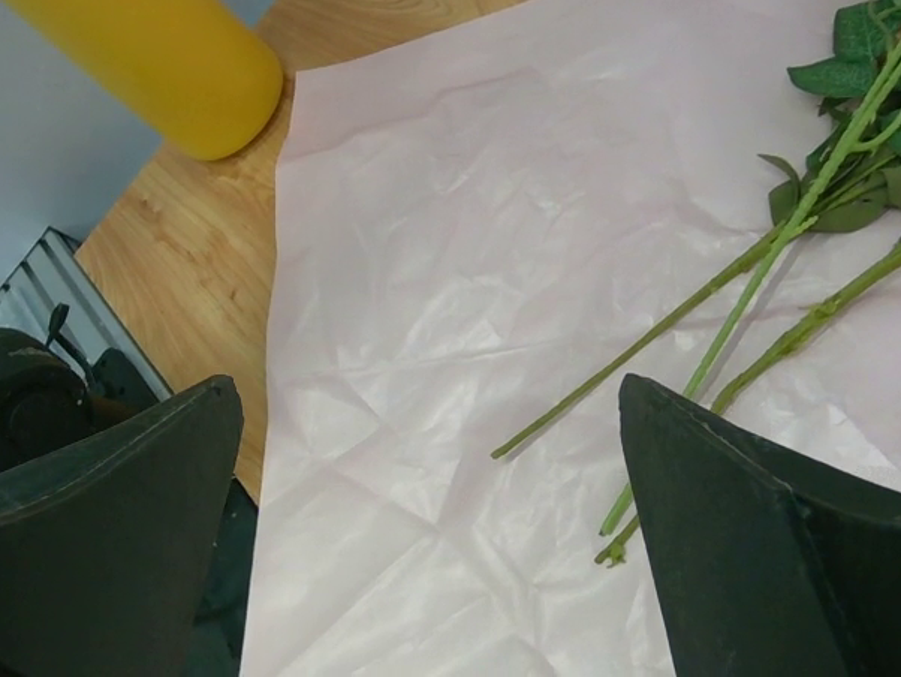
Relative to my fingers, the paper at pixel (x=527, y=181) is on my right.
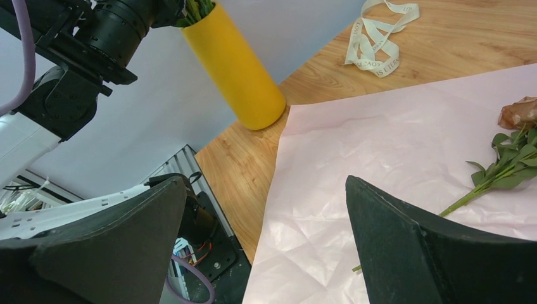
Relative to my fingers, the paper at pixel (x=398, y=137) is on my right.
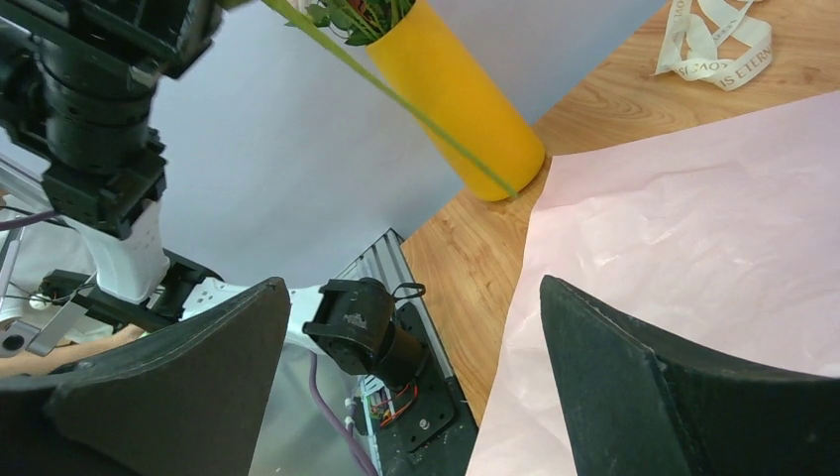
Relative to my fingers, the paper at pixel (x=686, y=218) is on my right.
